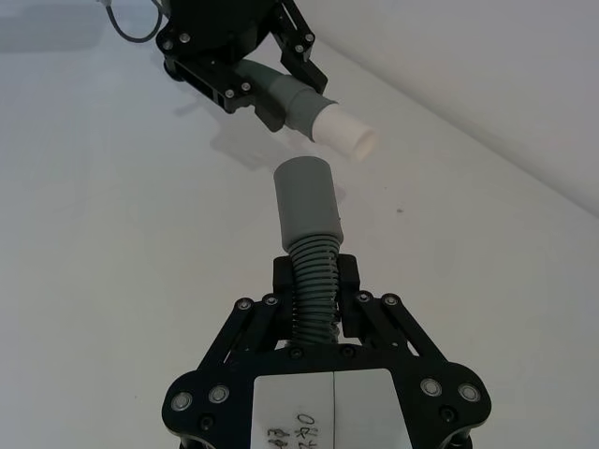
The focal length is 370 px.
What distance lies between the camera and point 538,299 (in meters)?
0.27

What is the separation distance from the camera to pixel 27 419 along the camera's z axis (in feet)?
0.66

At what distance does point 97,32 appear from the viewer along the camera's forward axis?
1.297 ft

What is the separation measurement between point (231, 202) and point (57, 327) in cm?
14.3

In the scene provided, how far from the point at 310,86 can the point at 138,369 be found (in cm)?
19.5

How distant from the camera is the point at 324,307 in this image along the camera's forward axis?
14.8 centimetres

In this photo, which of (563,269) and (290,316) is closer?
(290,316)

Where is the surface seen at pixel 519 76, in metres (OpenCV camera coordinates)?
(0.186, -0.126, 0.310)

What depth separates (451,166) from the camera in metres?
0.35

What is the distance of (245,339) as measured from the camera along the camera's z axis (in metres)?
0.13

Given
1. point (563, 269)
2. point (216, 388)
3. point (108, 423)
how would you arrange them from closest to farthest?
point (216, 388) < point (108, 423) < point (563, 269)

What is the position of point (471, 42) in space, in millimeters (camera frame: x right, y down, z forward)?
(151, -161, 323)

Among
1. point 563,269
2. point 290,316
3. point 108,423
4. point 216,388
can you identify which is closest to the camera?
point 216,388

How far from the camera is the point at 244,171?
0.31 m

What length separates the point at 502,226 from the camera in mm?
311

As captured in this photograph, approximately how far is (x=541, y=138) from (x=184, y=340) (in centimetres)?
33.7

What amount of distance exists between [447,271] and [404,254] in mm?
35

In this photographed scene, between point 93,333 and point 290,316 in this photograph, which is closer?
point 290,316

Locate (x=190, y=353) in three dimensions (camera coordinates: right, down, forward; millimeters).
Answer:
(-70, 81, 231)

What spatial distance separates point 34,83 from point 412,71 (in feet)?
1.21

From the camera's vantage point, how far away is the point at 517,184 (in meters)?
0.34

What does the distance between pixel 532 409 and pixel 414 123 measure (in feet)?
0.88
